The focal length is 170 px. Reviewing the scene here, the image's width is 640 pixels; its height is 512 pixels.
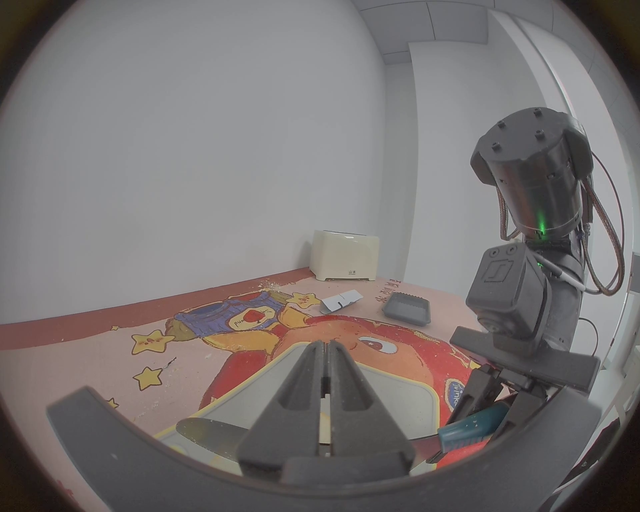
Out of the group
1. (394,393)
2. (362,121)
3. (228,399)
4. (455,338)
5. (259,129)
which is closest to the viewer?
(455,338)

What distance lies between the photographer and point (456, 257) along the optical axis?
1090 millimetres

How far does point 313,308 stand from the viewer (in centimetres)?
36.8

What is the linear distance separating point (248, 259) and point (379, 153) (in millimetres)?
1349

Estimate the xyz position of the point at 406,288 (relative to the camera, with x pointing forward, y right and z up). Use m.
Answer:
(0.563, 0.297, -0.113)

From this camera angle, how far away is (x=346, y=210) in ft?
2.996

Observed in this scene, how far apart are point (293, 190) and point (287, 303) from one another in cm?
38.4

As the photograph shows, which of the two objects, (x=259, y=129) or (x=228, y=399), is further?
(x=259, y=129)

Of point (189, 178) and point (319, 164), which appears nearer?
point (189, 178)

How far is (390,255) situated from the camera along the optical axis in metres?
1.430

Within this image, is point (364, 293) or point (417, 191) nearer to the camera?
point (364, 293)

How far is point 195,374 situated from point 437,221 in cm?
145.3

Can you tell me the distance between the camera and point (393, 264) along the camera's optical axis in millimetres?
1413

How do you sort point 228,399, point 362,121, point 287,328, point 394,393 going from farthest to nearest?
point 362,121 → point 287,328 → point 394,393 → point 228,399

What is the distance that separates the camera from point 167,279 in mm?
285

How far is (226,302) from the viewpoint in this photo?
0.330 meters

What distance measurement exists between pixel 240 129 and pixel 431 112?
1.510 m

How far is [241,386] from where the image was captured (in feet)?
0.483

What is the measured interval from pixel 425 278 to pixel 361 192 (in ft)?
2.732

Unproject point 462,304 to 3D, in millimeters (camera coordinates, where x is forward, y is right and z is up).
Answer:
(443, 443, -152)

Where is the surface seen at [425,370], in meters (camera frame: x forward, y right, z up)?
(0.192, 0.145, -0.159)

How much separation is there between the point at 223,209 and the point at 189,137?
0.183 m

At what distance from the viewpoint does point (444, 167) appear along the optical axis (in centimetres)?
103.5
